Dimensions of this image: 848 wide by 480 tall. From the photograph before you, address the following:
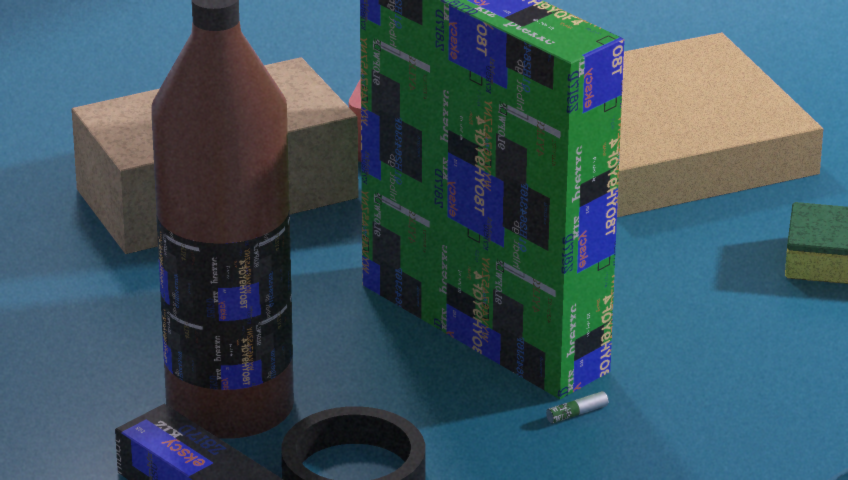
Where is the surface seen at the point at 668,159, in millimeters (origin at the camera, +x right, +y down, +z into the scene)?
(184, -61, 2290)

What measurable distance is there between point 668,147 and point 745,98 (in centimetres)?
10.1

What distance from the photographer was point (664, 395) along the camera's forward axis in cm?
209.7

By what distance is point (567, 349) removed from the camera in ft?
6.804

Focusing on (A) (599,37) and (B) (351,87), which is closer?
(A) (599,37)

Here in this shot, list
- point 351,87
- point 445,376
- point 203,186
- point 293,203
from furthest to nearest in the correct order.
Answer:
1. point 351,87
2. point 293,203
3. point 445,376
4. point 203,186

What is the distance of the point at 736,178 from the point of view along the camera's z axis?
232.4cm

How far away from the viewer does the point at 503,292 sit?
2.094 m

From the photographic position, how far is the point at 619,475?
201.7 centimetres

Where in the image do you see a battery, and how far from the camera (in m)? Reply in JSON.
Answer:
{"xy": [577, 407], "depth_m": 2.069}

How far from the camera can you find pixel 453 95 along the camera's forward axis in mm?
2055

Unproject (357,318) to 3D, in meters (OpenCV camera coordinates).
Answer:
(-0.048, 0.056, 2.178)

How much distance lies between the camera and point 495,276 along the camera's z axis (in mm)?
2094

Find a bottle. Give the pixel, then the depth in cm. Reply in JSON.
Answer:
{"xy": [224, 231], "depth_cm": 196.6}

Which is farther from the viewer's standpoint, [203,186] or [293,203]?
[293,203]

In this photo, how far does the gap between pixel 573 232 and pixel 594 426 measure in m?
0.138

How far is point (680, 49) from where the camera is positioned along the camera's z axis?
96.08 inches

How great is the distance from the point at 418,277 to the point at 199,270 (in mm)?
227

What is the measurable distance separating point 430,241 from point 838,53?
21.28 inches
